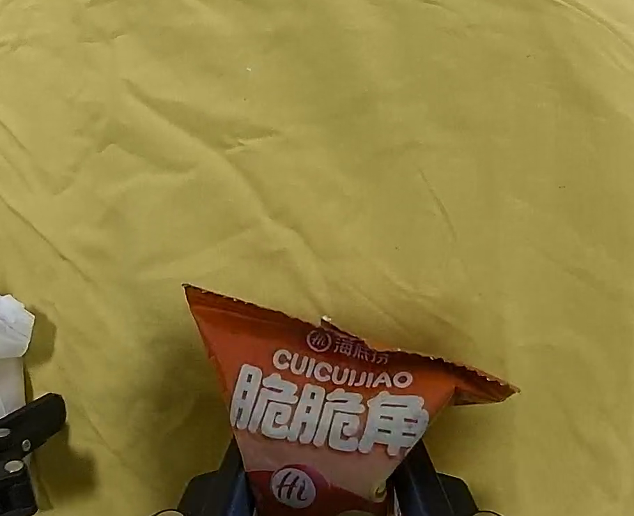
Compared with the yellow cloth at pixel column 329, row 100, is the orange snack bag at pixel column 329, row 408 closer to the camera?
Options: Yes | No
Yes
Distance from the orange snack bag at pixel column 329, row 408 to the yellow cloth at pixel column 329, row 100?
Options: 17.3 cm | 5.2 cm | 9.5 cm | 2.9 cm
9.5 cm
Is it the surface at column 287, row 446 or the surface at column 243, row 131 that's closer to the camera?
Options: the surface at column 287, row 446 | the surface at column 243, row 131
the surface at column 287, row 446
Where along the depth axis is the surface at column 304, row 378, counting from the camera?
Options: 8.9 cm | 47.6 cm | 15.5 cm | 27.2 cm
8.9 cm
Estimate the distance between the camera and the surface at column 325, row 2.
Options: 6.4 cm | 27.2 cm | 3.1 cm | 13.2 cm
13.2 cm
Between the surface at column 77, row 300 and the surface at column 480, row 157, what's closest to the camera?
Options: the surface at column 480, row 157 | the surface at column 77, row 300
the surface at column 480, row 157
